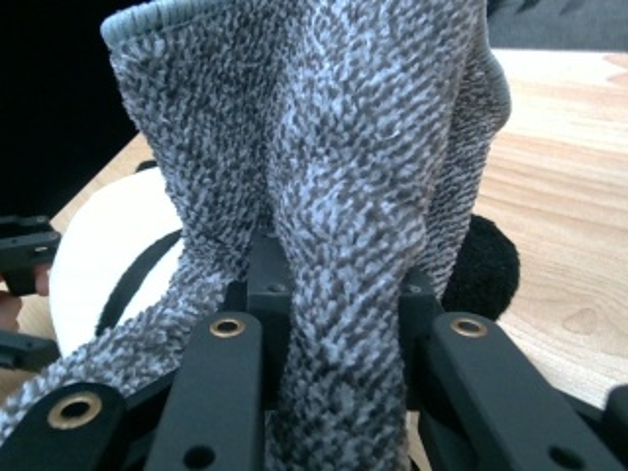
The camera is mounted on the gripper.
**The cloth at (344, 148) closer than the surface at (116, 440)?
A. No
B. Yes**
A. No

